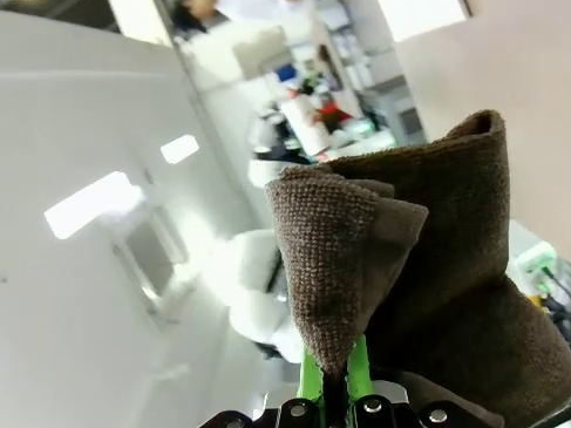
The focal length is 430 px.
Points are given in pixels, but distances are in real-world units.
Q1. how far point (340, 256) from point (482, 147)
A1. about 6.4 cm

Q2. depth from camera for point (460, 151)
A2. about 13.0 cm

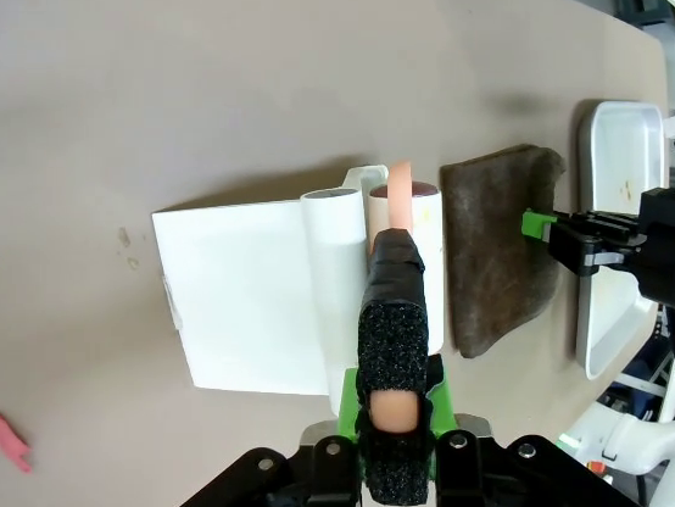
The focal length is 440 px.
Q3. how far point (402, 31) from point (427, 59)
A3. about 2.9 cm

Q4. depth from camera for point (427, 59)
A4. about 29.4 cm

